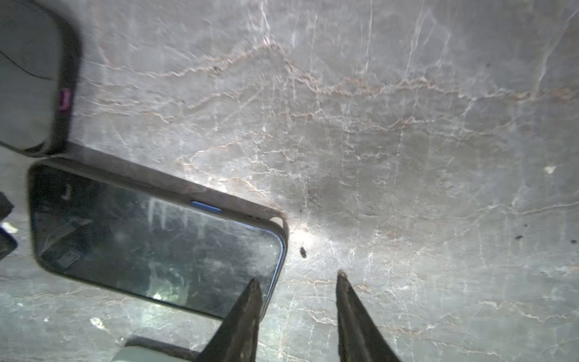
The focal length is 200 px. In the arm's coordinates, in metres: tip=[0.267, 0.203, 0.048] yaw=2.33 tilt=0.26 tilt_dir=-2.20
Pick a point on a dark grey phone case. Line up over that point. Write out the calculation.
Dark grey phone case: pixel (157, 241)
Going straight down, the gripper lands at: (297, 242)
Offset right in the image ~ -0.085 m
Offset up in the image ~ 0.005 m
Image right, in the arm's axes = (cos(yaw), sin(yaw)) = (cos(2.33), sin(2.33)) = (-0.688, 0.725)
Image up, in the arm's axes = (-sin(yaw), cos(yaw)) = (-0.725, -0.688)
Move = offset right * image right + offset up * image up = -0.085 * (-0.688, 0.725) + 0.005 * (-0.725, -0.688) = (0.055, -0.065) m
Goal = tip + move = (0.267, 0.203) + (0.055, -0.065) = (0.322, 0.138) m
Length of the move = sqrt(0.055**2 + (-0.065)**2) = 0.085 m
Lined up before the move (within 0.02 m)? 0.085 >= 0.02, so no
